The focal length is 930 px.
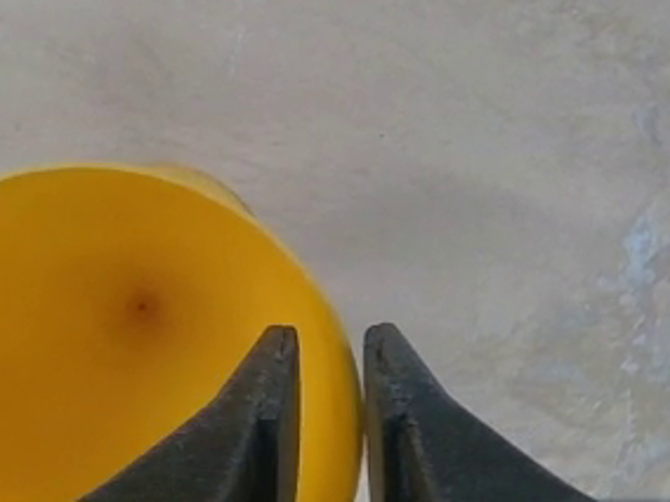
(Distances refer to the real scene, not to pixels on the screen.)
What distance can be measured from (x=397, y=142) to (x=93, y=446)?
6.62 inches

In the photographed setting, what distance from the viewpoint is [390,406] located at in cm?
10.6

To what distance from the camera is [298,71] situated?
0.976ft

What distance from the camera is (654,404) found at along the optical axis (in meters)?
0.329

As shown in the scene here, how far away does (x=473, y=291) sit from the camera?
0.315 m

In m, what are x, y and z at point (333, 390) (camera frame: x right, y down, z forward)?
(0.000, 0.022, 0.146)

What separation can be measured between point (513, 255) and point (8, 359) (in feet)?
0.649

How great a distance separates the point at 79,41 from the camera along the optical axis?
28.7 cm

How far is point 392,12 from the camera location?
11.81 inches

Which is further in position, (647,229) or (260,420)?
(647,229)

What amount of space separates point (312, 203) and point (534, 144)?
0.078 metres

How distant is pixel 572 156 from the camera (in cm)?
31.4

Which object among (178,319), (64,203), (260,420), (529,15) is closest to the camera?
(260,420)

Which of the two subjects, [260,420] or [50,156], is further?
[50,156]

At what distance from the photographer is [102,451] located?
168 mm

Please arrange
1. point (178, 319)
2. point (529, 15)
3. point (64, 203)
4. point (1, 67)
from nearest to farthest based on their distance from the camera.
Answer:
point (64, 203), point (178, 319), point (1, 67), point (529, 15)

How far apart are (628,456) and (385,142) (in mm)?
142

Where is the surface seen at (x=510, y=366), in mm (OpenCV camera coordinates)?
(60, 40, 320)

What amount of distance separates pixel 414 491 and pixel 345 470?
0.060 meters

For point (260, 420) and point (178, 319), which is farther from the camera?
point (178, 319)

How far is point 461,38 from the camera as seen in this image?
0.304m

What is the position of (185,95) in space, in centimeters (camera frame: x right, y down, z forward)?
(-4.8, -4.9, 29.3)

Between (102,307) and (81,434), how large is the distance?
24 mm
